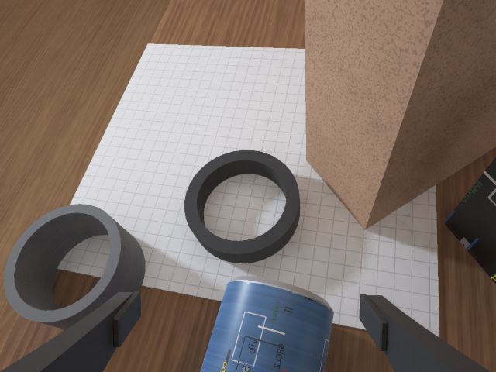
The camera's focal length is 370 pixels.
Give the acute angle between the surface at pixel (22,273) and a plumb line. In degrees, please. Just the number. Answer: 0
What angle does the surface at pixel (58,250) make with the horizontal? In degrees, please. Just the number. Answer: 90
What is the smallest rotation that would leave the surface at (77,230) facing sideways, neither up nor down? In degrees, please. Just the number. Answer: 0
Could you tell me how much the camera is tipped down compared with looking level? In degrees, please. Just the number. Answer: 60
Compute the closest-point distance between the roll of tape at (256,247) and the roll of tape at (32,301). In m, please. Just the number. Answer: 0.048
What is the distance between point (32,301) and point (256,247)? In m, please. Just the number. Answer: 0.175
